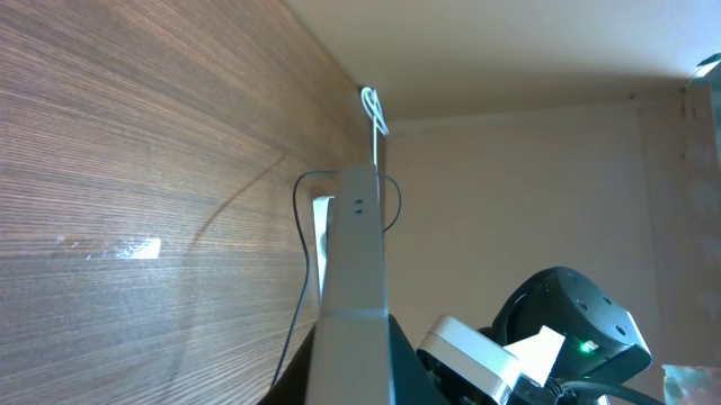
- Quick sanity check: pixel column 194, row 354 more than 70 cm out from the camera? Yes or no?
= no
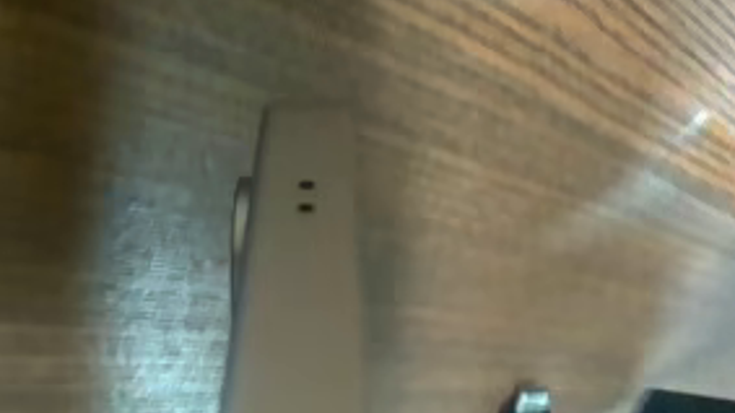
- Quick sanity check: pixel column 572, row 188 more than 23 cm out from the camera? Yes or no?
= no
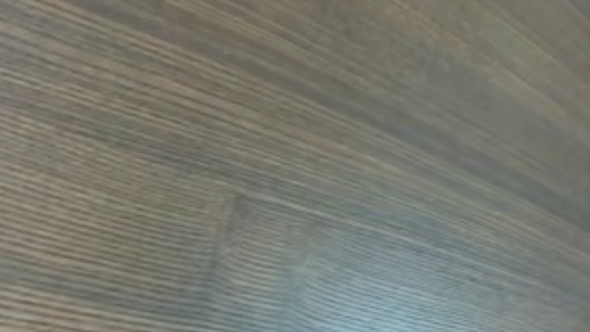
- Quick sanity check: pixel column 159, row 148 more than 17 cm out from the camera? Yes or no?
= yes
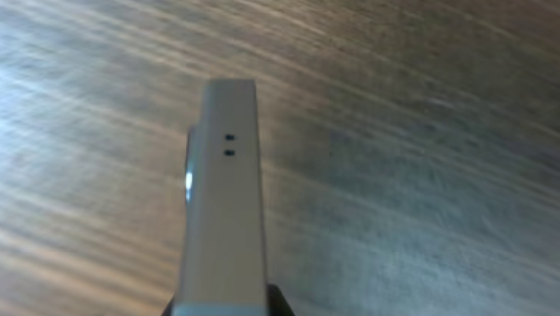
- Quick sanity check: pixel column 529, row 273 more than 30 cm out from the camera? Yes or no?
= no
